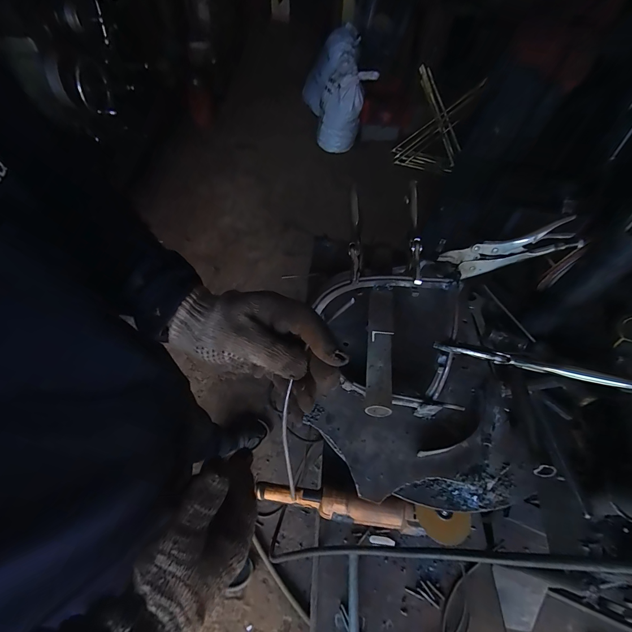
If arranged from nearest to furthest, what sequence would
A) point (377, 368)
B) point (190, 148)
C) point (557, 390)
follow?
point (377, 368), point (557, 390), point (190, 148)

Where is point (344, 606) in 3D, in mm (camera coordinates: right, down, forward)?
(49, 496, 556)

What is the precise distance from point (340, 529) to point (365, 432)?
0.339 m

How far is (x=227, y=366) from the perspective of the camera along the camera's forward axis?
311 millimetres

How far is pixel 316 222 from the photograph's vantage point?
2067 mm

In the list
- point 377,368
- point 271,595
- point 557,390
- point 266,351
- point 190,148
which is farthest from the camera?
point 190,148

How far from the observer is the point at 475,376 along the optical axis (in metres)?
0.480

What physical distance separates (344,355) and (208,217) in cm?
188.3

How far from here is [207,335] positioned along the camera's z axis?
0.269 m

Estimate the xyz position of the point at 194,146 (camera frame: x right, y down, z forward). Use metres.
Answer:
(-0.754, -1.049, 2.015)

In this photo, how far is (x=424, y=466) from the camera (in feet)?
1.296

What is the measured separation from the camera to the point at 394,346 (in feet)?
1.586

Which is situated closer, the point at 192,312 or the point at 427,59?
the point at 192,312

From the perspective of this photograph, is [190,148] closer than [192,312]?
No

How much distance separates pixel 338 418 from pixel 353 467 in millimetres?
60

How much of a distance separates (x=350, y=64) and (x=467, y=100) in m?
0.768

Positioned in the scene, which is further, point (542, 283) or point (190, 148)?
point (190, 148)

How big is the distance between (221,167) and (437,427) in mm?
1993

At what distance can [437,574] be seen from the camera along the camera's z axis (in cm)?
59.3

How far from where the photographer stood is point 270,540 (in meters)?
1.018

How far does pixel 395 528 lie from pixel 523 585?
604 mm

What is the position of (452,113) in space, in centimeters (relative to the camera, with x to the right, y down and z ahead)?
(89.1, -131.9, 212.3)

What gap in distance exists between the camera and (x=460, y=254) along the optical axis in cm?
43.6
